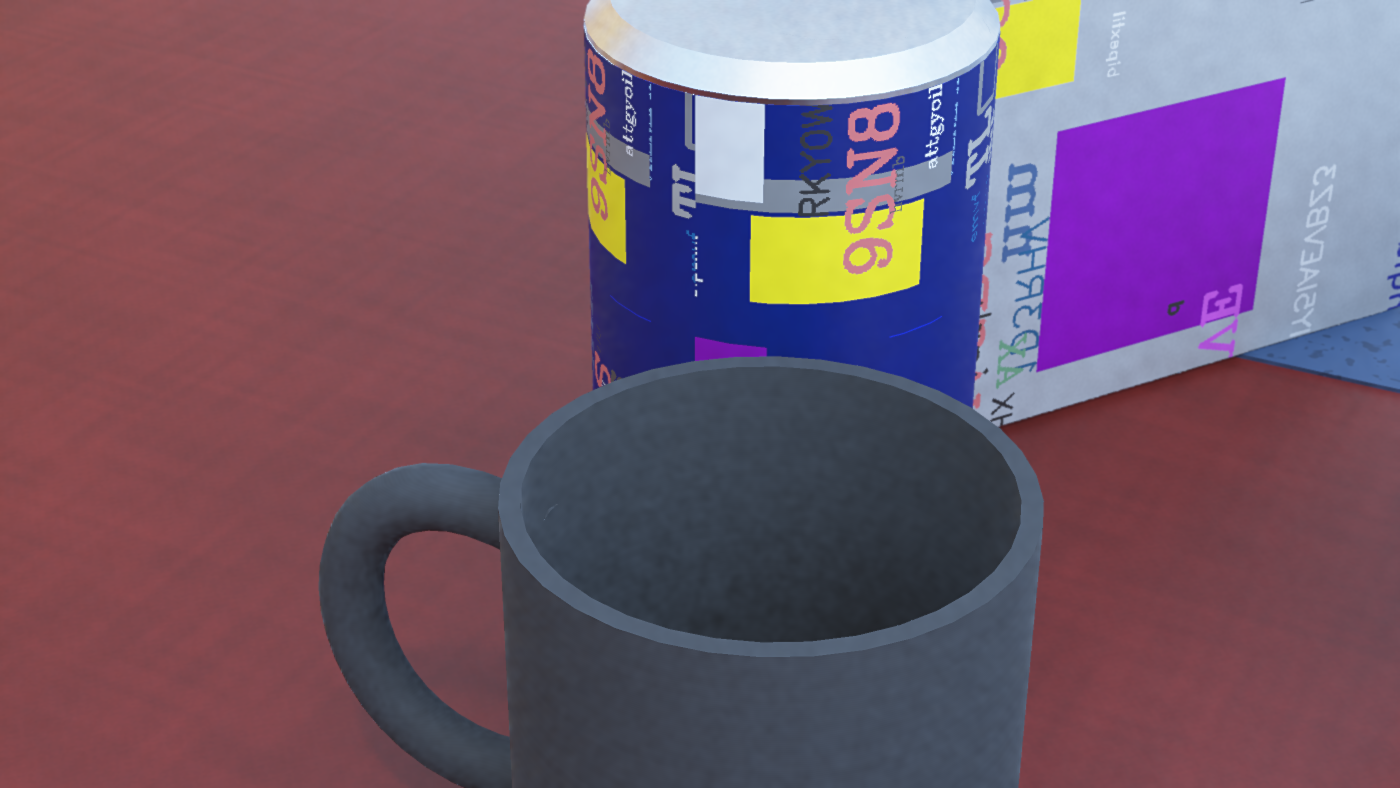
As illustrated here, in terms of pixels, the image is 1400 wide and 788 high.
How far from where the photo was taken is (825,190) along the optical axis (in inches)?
13.74

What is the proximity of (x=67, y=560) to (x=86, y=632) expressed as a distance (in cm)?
2.5

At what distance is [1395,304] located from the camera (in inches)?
20.81

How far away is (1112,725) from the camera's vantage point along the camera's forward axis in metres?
0.40

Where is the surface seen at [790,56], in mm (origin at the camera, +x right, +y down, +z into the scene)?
(13, -50, 345)

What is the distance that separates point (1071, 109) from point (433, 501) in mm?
177

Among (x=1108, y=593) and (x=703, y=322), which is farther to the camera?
(x=1108, y=593)

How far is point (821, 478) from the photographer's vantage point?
353 mm

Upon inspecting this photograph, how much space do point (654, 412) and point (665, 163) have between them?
3.9 cm

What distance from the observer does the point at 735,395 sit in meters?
0.35

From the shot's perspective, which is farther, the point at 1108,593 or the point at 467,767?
the point at 1108,593

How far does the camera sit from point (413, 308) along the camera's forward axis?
531 millimetres

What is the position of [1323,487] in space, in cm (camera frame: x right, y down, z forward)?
(12.6, 1.9, 46.8)

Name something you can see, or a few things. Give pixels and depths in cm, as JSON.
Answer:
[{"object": "mug", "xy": [730, 553], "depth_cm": 36.1}]

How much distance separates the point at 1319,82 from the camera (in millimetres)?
483

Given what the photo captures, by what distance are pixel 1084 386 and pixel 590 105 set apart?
0.16 m

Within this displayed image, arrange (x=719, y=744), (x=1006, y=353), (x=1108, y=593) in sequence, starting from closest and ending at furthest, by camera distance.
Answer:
(x=719, y=744), (x=1108, y=593), (x=1006, y=353)

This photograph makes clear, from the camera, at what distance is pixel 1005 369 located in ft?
1.57
